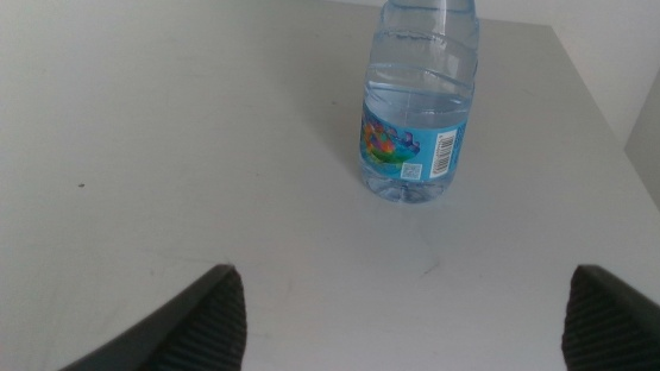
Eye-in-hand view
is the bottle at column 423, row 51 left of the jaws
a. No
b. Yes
a
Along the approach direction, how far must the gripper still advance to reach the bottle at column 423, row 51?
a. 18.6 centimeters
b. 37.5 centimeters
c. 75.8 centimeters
a
